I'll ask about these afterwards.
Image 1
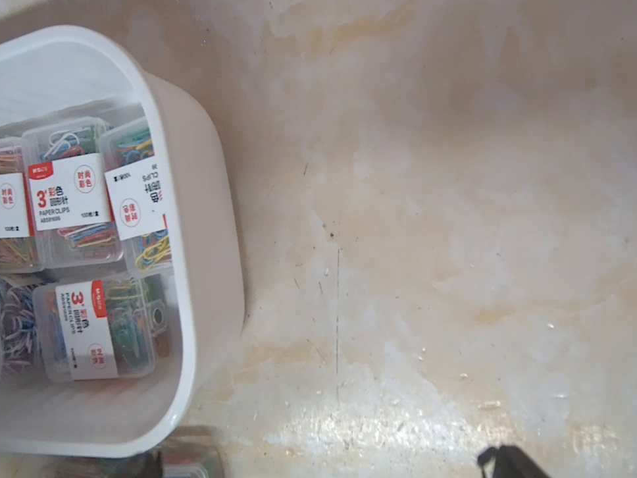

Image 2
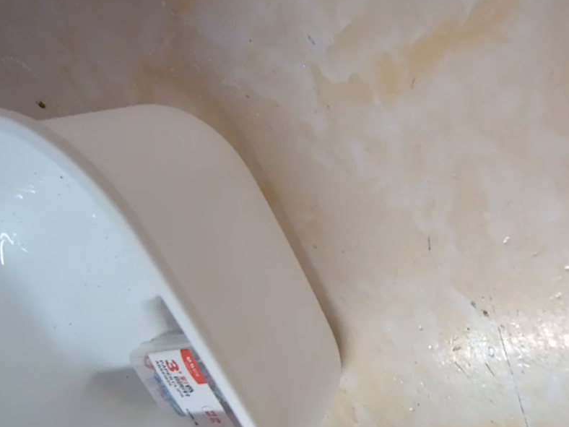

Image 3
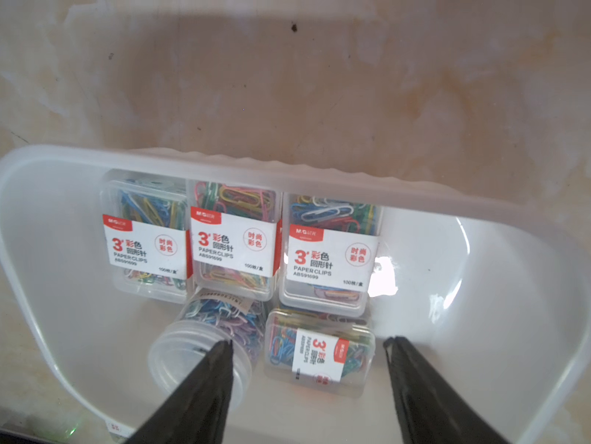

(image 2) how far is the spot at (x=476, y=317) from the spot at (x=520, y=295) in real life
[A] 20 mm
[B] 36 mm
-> A
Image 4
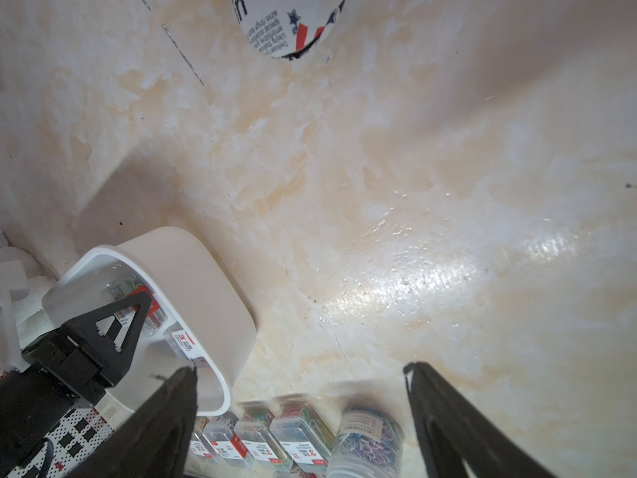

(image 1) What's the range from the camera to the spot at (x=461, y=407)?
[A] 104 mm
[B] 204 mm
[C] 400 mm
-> B
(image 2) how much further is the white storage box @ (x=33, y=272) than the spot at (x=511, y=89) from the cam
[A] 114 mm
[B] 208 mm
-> B
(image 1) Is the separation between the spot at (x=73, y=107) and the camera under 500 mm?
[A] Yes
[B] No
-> A
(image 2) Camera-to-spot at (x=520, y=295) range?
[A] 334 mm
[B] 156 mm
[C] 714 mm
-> B
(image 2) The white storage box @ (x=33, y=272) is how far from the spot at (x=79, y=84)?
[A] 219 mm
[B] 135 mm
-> B
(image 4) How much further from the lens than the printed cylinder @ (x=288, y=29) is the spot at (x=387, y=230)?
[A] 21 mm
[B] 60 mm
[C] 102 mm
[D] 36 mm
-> B
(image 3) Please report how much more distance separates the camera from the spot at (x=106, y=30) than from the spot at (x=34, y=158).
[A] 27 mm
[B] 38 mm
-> B
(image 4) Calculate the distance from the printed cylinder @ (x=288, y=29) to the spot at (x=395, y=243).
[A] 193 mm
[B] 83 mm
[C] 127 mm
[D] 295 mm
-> C
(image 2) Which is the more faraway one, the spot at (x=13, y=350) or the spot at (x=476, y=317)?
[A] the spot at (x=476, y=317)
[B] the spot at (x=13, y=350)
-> B
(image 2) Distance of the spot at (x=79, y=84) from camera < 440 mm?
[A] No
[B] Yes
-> B
